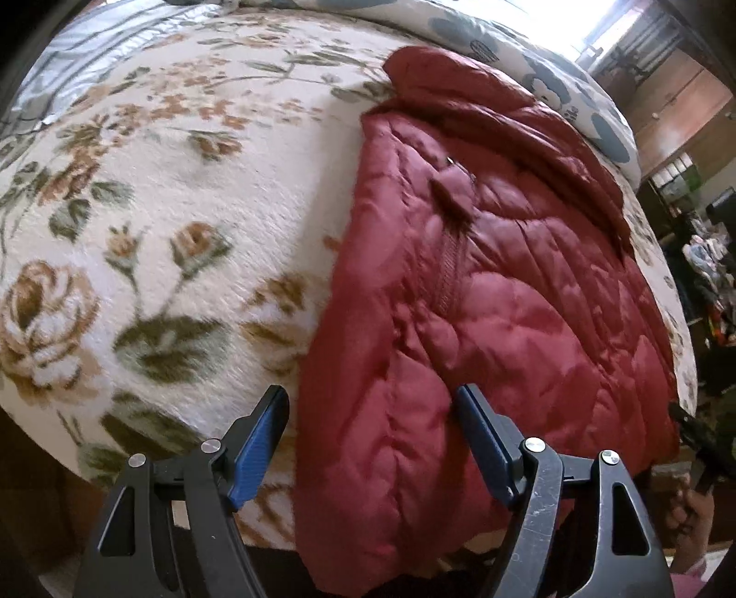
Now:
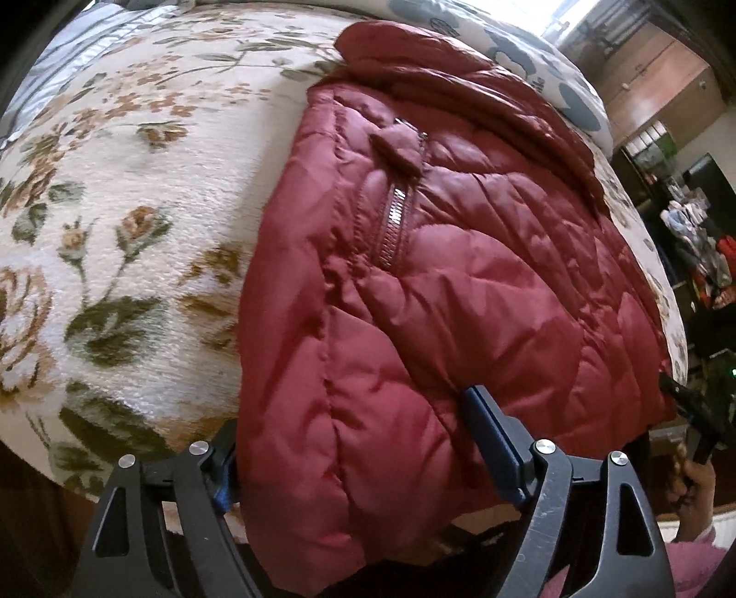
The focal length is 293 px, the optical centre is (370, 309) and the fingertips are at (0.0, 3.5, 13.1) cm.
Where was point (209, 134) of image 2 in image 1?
[264, 152]
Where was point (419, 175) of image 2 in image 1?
[470, 221]
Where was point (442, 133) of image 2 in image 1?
[489, 175]
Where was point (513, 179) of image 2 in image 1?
[551, 226]
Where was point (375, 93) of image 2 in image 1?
[427, 127]
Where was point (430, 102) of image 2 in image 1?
[478, 140]
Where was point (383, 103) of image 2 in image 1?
[436, 139]
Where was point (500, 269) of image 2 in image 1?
[537, 318]
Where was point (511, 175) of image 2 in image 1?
[549, 221]
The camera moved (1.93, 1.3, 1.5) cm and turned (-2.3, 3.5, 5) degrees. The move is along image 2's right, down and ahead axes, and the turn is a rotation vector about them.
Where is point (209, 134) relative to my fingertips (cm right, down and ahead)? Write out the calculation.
In image 1: (264, 152)
Lens distortion: too large to triangulate
Depth ~ 17.7 cm
Right of the camera ~ -12.9 cm
Down from the camera ~ -14.1 cm
Offset = (right, down, depth) - fingertips = (-12.9, -14.1, 17.7) - (0.0, 3.5, 13.1) = (-12.9, -17.6, 4.6) cm
Between the fingers? no
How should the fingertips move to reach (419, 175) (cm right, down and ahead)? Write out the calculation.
In image 1: (470, 221)
Lens distortion: too large to triangulate
Depth ~ 16.0 cm
Right of the camera ~ 3.0 cm
Down from the camera ~ -8.0 cm
Offset = (right, down, depth) - fingertips = (3.0, -8.0, 16.0) - (0.0, 3.5, 13.1) = (3.0, -11.5, 2.9) cm
Between the fingers? no
